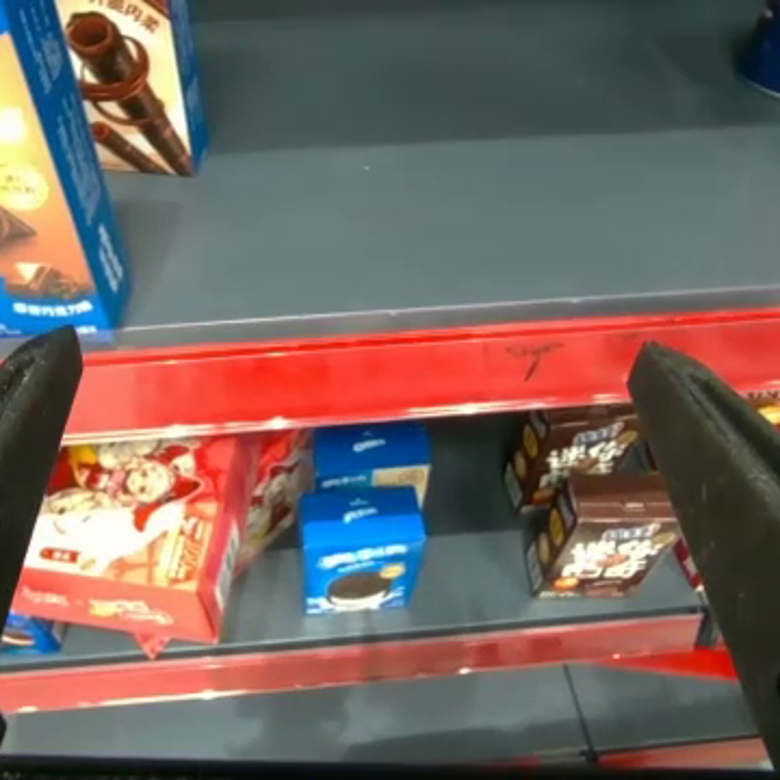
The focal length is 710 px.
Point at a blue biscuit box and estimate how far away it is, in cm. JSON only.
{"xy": [358, 523], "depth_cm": 56.3}
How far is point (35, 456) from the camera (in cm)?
11.1
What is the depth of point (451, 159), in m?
0.386
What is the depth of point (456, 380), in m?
0.319
